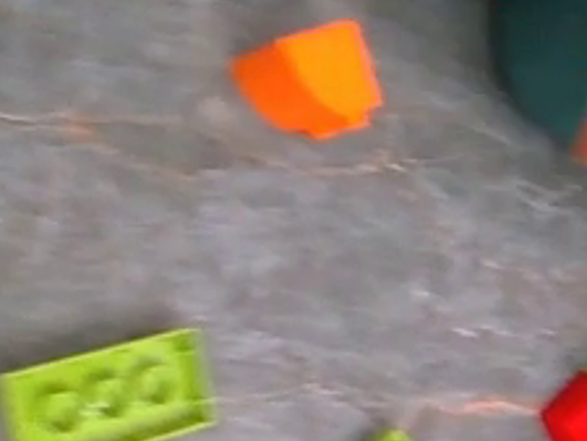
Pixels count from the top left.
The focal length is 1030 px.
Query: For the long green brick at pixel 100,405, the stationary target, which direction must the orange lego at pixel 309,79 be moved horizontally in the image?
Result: Left.
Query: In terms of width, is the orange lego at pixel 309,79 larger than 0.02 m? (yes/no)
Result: Yes.
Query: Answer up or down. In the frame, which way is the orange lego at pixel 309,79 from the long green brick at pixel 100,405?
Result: Up.
